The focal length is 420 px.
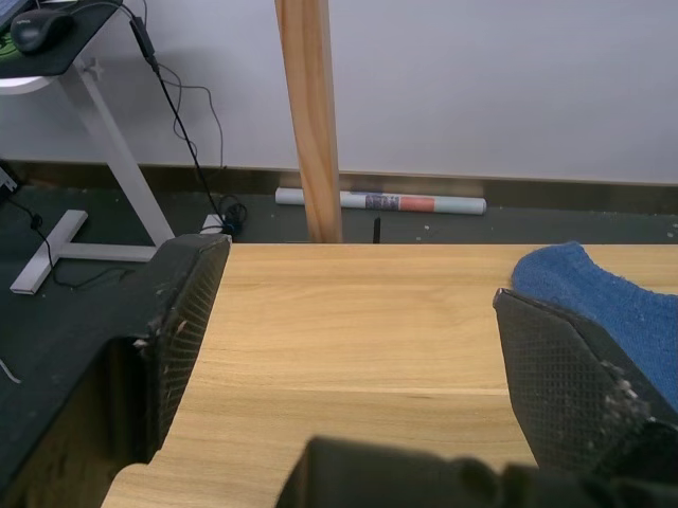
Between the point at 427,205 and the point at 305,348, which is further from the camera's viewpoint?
the point at 427,205

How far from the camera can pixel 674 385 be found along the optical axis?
19.8 cm

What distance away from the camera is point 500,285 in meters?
0.263

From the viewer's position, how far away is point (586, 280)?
243mm

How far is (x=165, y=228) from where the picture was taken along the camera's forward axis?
0.922m

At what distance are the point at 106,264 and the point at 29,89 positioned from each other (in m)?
0.621

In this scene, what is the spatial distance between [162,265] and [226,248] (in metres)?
0.022

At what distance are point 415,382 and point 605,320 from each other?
0.359 feet

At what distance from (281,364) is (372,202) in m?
0.853

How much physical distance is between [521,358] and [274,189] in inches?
39.80

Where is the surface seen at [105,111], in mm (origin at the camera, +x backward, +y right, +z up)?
(-754, -427, 261)

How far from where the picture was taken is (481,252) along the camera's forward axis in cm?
28.0

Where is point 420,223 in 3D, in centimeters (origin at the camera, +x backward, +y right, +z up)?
(-109.7, 21.5, 7.9)

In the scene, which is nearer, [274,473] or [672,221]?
[274,473]

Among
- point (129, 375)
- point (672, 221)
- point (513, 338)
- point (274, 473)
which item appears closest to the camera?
point (129, 375)

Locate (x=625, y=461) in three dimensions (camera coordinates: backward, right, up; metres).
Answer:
(-0.061, 0.043, -0.031)

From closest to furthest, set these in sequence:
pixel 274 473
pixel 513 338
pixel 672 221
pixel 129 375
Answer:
1. pixel 129 375
2. pixel 513 338
3. pixel 274 473
4. pixel 672 221

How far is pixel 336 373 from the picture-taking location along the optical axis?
0.237 metres

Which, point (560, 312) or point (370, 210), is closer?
point (560, 312)

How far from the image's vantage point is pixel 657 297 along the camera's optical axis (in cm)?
22.6

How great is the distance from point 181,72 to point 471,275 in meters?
0.808

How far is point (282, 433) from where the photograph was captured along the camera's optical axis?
0.720 ft

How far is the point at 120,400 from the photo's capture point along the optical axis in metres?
0.062
